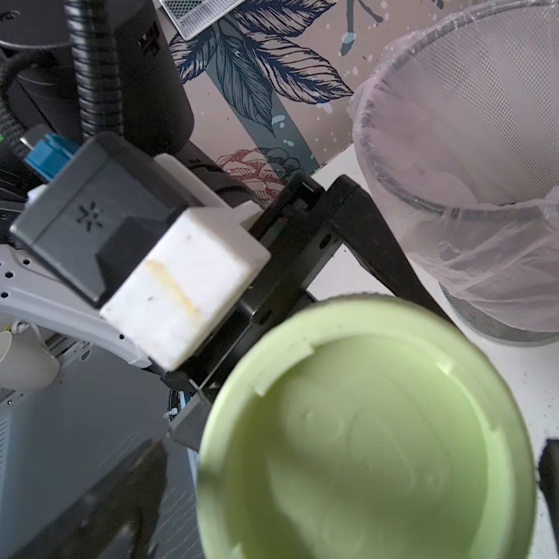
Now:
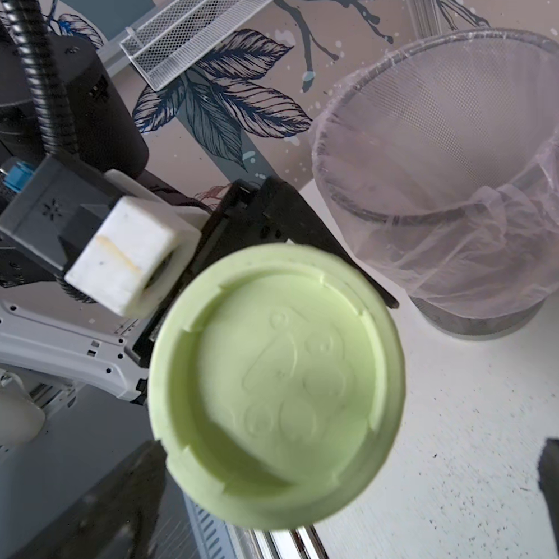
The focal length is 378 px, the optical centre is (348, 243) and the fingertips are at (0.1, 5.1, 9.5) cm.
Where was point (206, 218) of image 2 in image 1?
[258, 215]
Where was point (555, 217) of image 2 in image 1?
out of view
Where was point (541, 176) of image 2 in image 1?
out of view
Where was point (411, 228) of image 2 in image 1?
[472, 224]
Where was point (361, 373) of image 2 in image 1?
[466, 475]
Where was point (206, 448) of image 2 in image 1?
[260, 548]
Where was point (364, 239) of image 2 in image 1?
[409, 228]
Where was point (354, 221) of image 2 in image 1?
[400, 207]
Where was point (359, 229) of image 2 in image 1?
[405, 216]
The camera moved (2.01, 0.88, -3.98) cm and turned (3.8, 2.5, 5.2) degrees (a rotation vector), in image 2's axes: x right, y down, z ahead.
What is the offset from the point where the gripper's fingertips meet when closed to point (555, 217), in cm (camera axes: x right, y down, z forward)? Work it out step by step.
In image 1: out of view, so can't triangulate
Depth by eye ≈ 26.7 cm
Right of the camera = (x − centre x) × depth ÷ focal length = (555 − 348) × 26.7 ÷ 378 = 14.6 cm
Down from the camera = (y − centre y) × depth ÷ focal length = (217 − 243) × 26.7 ÷ 378 = -1.8 cm
Offset = (right, down, depth) − fingertips = (14.6, -1.8, 26.7) − (0.1, 5.1, 9.5) = (14.5, -6.9, 17.2) cm
Is that point where the fingertips would close? no
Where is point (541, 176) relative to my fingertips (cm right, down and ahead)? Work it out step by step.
In image 1: out of view, so can't triangulate
Depth by eye ≈ 26.0 cm
Right of the camera ≈ 13.3 cm
Down from the camera ≈ -4.3 cm
Offset = (right, down, depth) − fingertips = (13.3, -4.3, 26.0) − (0.1, 5.1, 9.5) = (13.2, -9.4, 16.5) cm
Is that point where the fingertips would close? no
